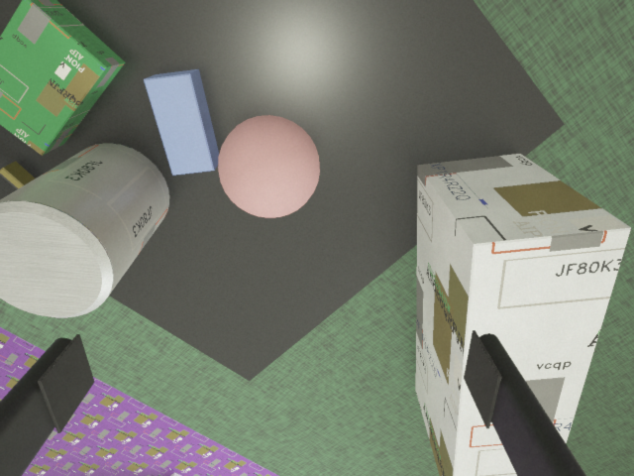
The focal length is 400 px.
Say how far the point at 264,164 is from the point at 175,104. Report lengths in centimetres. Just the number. 7.6
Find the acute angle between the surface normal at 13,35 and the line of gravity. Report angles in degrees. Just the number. 0
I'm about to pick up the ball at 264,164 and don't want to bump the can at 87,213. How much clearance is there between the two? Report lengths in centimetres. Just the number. 5.1
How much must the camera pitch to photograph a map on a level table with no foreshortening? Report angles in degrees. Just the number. 29
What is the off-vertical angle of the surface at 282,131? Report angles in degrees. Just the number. 25
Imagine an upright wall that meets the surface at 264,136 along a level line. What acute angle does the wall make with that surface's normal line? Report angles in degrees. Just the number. 52
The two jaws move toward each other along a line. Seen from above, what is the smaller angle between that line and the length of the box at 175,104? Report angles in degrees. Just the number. 84
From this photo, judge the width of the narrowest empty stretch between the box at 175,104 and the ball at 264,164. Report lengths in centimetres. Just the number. 0.8
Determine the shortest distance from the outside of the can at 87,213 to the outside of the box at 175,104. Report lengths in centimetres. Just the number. 1.5
